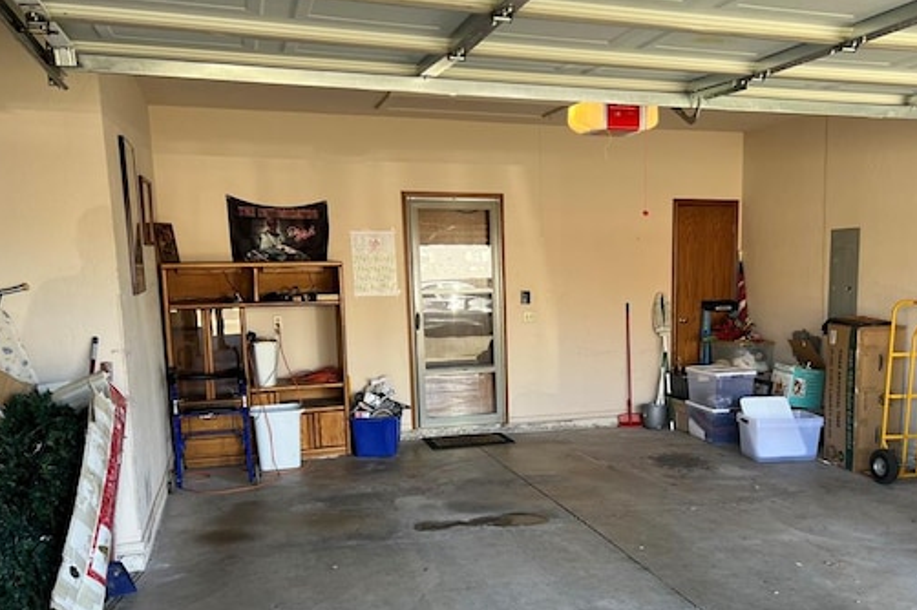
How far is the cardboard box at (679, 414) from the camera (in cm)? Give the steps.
Endpoints: (678, 398), (680, 432)
Actual size: about 33.1 cm
Size in pixels = sqrt((680 - 678)^2 + (432 - 398)^2) = 34 px
Focal length: about 850 px
Distance from the camera = focal length * actual size / size in pixels = 850 * 33.1 / 34 = 827.5 cm
